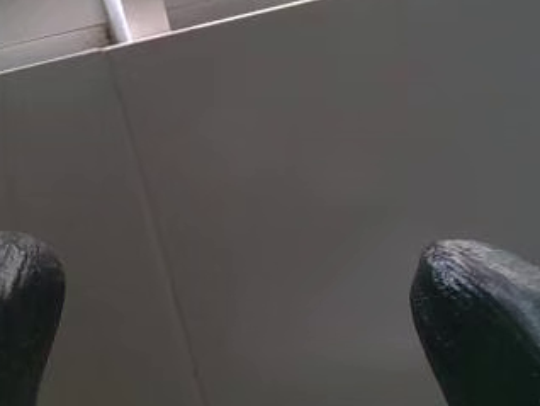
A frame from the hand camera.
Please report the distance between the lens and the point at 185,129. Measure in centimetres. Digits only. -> 24.3
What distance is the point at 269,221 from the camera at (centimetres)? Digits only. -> 26.2
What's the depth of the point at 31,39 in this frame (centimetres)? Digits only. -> 29.8
